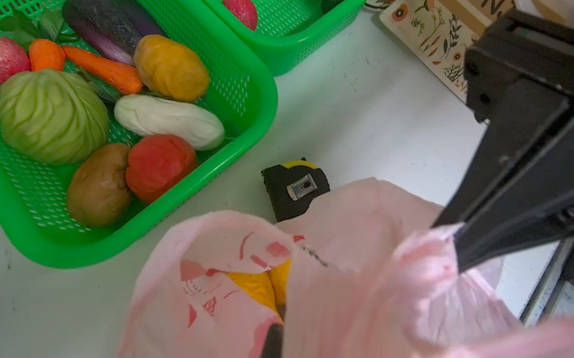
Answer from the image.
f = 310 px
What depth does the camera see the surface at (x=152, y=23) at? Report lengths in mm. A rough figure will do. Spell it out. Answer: four hundred seven millimetres
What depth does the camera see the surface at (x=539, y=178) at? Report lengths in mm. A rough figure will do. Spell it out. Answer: one hundred five millimetres
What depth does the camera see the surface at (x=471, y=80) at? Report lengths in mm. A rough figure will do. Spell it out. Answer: one hundred forty-five millimetres
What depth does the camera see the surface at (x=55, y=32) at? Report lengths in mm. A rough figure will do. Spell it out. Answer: four hundred ten millimetres
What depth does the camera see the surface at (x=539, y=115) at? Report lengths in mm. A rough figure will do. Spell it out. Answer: one hundred nine millimetres
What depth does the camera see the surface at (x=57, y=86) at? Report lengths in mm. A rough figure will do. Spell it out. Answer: three hundred five millimetres
